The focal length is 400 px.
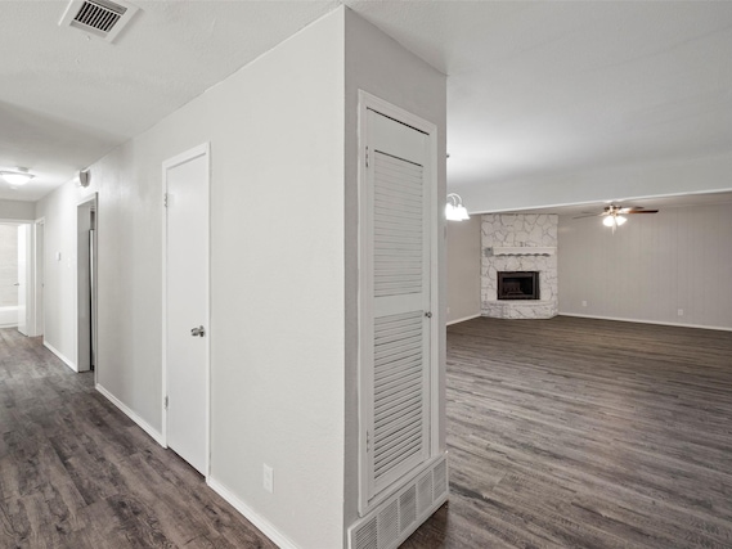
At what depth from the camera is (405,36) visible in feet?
6.22

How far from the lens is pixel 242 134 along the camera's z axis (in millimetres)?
2238

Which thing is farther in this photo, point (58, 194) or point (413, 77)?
point (58, 194)

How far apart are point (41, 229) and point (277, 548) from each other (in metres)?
7.26

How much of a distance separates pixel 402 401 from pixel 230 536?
3.63ft

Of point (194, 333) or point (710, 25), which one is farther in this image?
point (194, 333)

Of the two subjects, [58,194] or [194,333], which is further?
[58,194]

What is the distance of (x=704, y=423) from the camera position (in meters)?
3.36

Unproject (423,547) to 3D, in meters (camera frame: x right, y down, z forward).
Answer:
(0.28, 1.32, 1.95)

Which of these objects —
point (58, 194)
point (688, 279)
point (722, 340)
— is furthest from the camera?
point (688, 279)

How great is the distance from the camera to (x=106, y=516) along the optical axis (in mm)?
2194

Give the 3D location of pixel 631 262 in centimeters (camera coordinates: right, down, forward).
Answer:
(556, -24, 841)

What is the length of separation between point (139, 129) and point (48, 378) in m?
3.35

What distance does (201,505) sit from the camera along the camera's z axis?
2299 mm

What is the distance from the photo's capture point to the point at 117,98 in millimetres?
2633

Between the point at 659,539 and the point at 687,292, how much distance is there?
24.9ft

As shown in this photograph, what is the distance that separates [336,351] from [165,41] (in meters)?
1.69

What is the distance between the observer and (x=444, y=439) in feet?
7.69

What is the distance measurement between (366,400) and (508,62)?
195 centimetres

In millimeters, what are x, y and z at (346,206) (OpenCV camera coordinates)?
(-81, -286, 1690)

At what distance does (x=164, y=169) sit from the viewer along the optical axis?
9.78 feet

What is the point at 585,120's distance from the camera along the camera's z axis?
10.5 feet

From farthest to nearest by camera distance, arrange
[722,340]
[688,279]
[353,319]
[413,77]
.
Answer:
[688,279] > [722,340] > [413,77] > [353,319]
